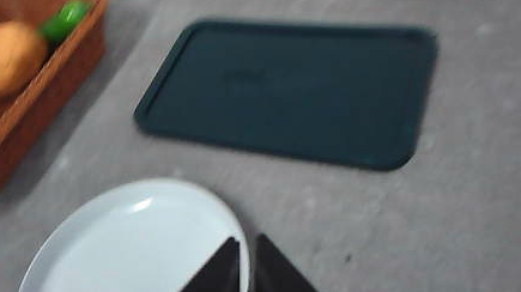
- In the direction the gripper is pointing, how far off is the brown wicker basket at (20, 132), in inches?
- Approx. 14.7 inches.
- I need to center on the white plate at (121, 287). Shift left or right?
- Left, judging by the image.
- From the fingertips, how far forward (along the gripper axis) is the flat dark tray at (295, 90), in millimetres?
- Close to 373 millimetres.
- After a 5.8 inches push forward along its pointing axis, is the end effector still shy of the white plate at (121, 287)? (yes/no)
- Yes
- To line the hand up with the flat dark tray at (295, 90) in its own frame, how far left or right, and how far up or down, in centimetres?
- It's 4.7 centimetres right and 8.0 centimetres down.
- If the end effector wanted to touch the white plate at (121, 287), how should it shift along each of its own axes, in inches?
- Move 3.7 inches left, 7.7 inches down and 9.4 inches forward.
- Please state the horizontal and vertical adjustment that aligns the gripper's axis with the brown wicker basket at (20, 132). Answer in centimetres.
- It's 21.2 centimetres left and 12.1 centimetres down.
